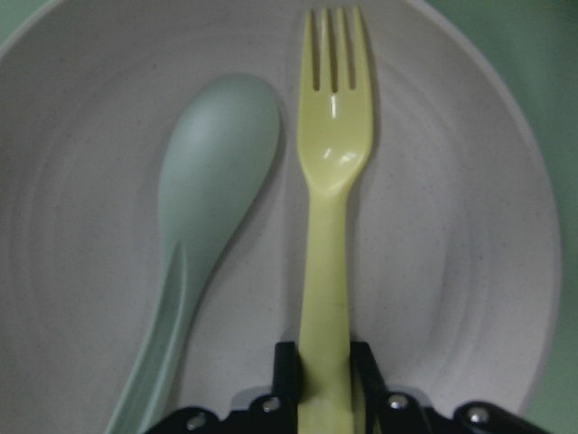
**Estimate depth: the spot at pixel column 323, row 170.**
0.139m.

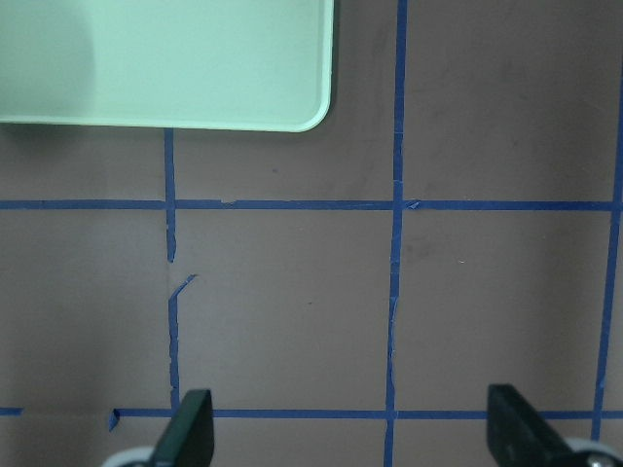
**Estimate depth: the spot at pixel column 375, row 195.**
0.486m.

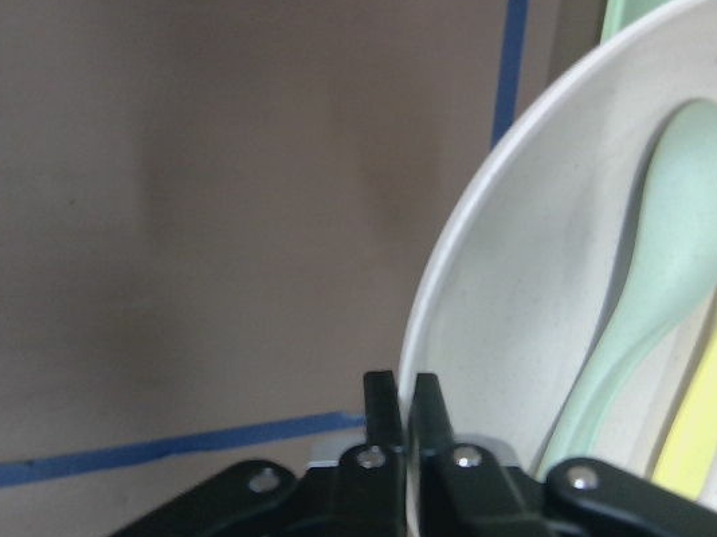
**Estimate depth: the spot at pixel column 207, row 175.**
0.227m.

